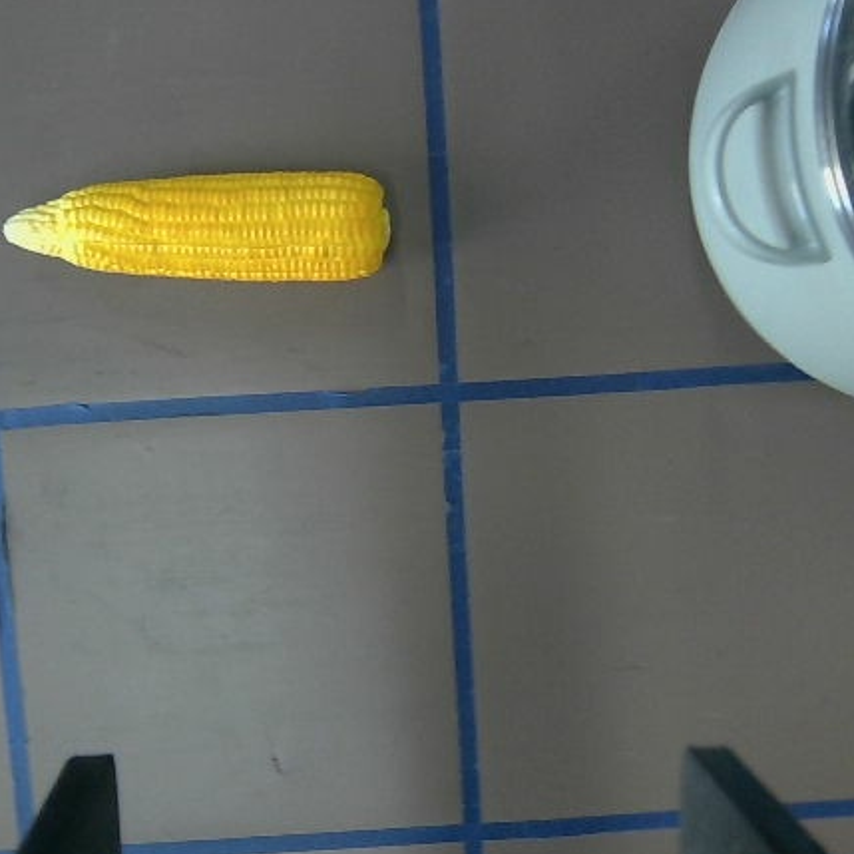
what in-plane offset gets the end effector aligned with the pot at [821, 124] in the wrist cam view
Report lengths in cm. Number only. Use signs: + is right and down.
Answer: [16.8, -15.3]
what in-plane offset gets the end effector aligned with the yellow corn at [249, 227] in the wrist cam view
Report lengths in cm. Number only. Count right and down as positive.
Answer: [-4.5, -12.7]
